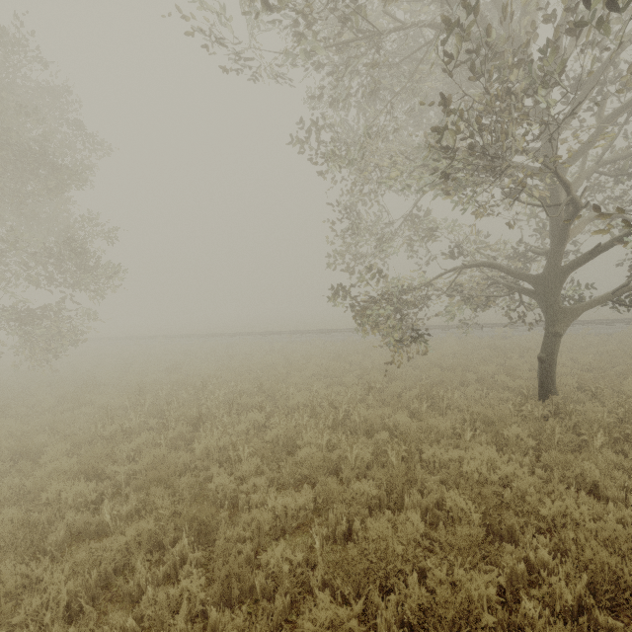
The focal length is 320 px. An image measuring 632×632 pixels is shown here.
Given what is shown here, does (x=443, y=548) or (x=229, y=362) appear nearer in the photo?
(x=443, y=548)

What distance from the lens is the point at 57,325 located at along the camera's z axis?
45.6 feet

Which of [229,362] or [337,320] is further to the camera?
[337,320]

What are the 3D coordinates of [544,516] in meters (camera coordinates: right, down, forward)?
(3.30, 2.90, 4.55)

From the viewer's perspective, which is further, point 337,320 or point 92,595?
point 337,320

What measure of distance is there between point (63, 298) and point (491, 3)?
2018 cm

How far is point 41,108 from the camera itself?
13398 millimetres

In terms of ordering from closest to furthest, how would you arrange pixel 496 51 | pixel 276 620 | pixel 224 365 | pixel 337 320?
pixel 276 620 → pixel 496 51 → pixel 224 365 → pixel 337 320

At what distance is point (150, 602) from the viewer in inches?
138

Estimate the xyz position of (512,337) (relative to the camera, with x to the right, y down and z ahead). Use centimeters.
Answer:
(1212, 131, 1953)

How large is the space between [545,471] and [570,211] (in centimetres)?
555

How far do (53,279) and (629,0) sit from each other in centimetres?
1759

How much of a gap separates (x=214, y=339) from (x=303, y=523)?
23.7m

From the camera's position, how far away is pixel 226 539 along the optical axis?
4.57 m

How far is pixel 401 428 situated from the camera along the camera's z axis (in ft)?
25.5

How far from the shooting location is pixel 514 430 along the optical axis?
21.6ft

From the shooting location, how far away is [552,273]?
8.30 meters

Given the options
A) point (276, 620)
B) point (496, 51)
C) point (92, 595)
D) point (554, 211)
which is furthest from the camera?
point (554, 211)

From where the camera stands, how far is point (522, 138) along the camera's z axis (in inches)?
168

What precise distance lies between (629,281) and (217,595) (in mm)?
10693

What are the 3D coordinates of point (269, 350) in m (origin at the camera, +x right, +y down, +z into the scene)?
(-3.10, 2.25, 20.91)

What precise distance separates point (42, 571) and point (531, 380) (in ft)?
41.5

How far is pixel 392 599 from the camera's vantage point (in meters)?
3.47
